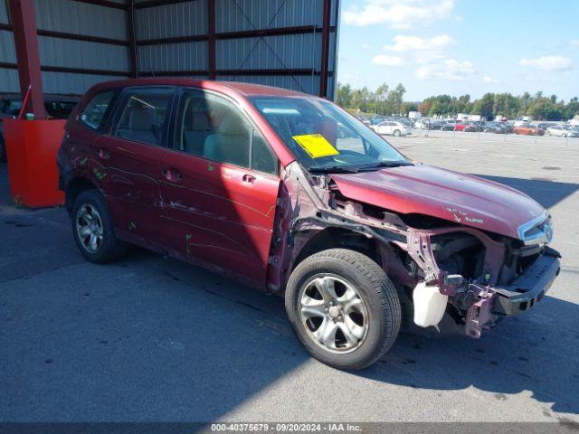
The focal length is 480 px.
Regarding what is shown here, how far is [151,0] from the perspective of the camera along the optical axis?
15.6 m

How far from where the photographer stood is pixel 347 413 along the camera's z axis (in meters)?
2.74

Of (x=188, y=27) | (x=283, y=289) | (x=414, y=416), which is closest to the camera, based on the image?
(x=414, y=416)

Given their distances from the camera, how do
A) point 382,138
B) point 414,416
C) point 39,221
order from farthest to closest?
point 39,221, point 382,138, point 414,416

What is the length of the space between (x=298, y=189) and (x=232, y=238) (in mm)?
707

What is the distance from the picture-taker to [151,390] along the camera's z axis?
9.41ft

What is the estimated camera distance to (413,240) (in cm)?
285

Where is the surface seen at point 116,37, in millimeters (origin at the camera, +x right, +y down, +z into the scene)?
(-6062, -6283, 16719)

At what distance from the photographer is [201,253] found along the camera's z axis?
154 inches

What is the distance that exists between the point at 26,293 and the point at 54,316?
0.63 m

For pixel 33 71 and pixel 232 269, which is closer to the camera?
pixel 232 269

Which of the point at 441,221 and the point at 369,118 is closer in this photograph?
the point at 441,221

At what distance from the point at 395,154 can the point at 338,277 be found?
1.77 meters

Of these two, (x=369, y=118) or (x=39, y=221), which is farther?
(x=369, y=118)

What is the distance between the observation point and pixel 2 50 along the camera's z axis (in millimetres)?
14492

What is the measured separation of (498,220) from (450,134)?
136 ft

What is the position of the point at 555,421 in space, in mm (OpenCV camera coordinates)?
(1527, 1174, 2738)

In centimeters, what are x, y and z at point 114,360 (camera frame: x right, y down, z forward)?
(-116, 95, 317)

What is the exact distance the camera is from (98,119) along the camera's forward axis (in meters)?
4.82

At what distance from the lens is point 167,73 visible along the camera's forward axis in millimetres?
16031

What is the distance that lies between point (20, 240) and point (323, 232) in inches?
166

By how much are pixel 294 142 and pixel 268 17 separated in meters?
10.0

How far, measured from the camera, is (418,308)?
2.83 m
